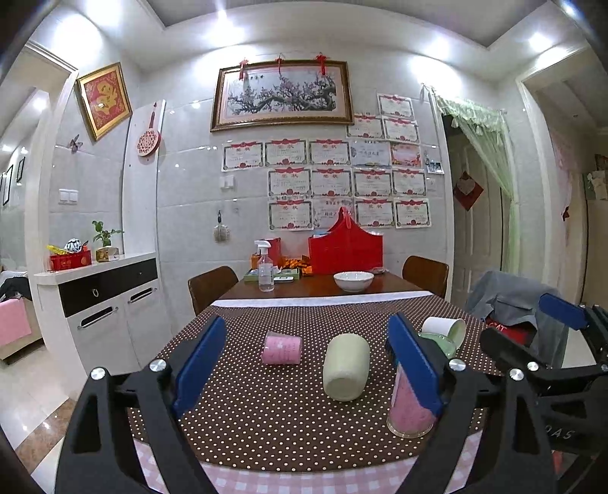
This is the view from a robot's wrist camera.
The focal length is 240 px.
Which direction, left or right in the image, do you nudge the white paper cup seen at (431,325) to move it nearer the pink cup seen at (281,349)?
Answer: left
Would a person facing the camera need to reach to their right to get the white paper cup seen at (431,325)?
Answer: no
